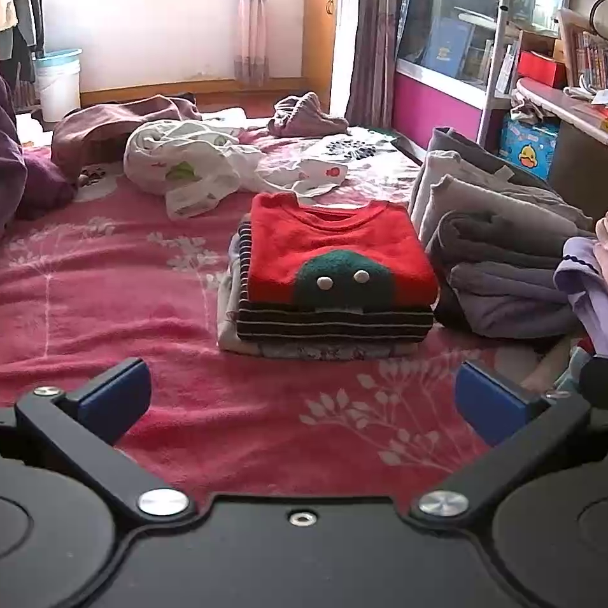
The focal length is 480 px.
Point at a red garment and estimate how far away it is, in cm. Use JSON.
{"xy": [289, 233], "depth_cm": 52.8}
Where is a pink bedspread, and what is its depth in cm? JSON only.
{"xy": [84, 288], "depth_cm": 56.6}
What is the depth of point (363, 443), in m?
0.40
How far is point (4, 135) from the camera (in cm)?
63.2
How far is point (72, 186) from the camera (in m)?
0.78
